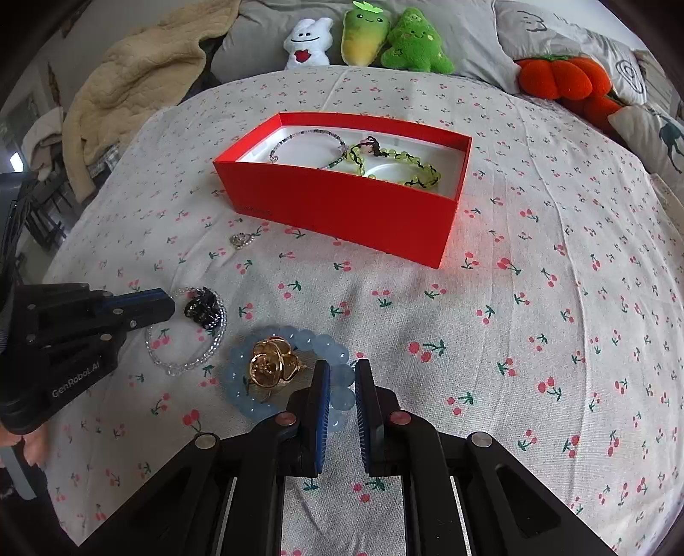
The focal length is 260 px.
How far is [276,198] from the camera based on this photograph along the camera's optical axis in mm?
173

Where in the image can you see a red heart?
(302, 55)

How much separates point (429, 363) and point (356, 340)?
0.132ft

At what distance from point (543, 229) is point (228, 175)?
262mm

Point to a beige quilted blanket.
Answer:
(141, 81)

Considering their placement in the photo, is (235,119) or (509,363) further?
(235,119)

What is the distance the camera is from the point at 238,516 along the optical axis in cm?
4.0

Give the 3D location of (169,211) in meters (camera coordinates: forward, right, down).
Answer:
(0.216, -0.178, -0.092)

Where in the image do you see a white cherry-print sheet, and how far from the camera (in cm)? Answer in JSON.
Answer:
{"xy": [534, 308], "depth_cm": 13.5}

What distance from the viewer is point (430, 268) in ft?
0.531

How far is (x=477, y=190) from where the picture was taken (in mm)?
198

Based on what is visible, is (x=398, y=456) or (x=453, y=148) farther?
(x=453, y=148)

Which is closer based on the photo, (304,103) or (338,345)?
(338,345)

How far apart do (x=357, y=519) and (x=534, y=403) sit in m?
0.106

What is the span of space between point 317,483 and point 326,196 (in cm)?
15.6

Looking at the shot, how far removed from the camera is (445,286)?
0.151 metres

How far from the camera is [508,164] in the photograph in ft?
0.734

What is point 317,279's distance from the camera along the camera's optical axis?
0.525 ft

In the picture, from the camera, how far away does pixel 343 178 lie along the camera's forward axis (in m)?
0.135

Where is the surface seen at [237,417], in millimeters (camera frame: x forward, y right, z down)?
(120, -55, 61)
